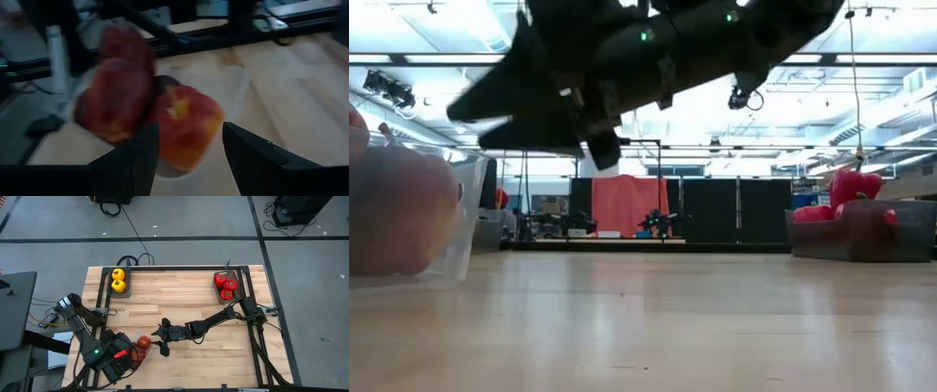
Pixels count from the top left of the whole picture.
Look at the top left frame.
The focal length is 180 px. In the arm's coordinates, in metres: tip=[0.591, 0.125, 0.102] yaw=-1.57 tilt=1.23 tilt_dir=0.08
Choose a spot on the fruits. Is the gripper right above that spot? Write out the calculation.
Fruits: at (182, 125)
Going straight down, the gripper lands at: (207, 194)
Gap right in the picture ~ -0.010 m
Gap up in the picture ~ 0.024 m
Picture right, in the arm's axes = (cos(yaw), sin(yaw)) = (cos(-1.57), sin(-1.57)) = (0.001, -1.000)
Picture up, in the arm's axes = (-sin(yaw), cos(yaw)) = (1.000, 0.001)
Move = gap right * picture right + gap up * picture up = -0.010 * (0.001, -1.000) + 0.024 * (1.000, 0.001) = (0.024, 0.010) m
Goal = tip + move = (0.591, 0.125) + (0.024, 0.010) = (0.615, 0.135) m
Distance to move = sqrt(0.024**2 + 0.010**2) = 0.026 m
Lined up (within 0.02 m)? 0.026 >= 0.02, so no
